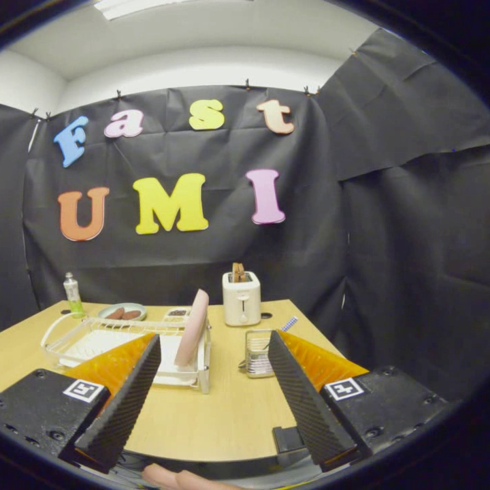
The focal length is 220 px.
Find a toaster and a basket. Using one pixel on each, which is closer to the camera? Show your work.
Toaster: pixel (241, 299), depth ~ 67.9 cm
Basket: pixel (257, 354), depth ~ 40.3 cm
Compare the depths: 40.3 < 67.9
Answer: basket
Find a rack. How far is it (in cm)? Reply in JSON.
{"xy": [101, 340], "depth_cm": 53.3}
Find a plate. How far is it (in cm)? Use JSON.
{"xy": [192, 328], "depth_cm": 36.2}
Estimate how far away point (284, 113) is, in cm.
99.6
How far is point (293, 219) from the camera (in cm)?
103.1
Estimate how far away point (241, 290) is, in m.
0.68
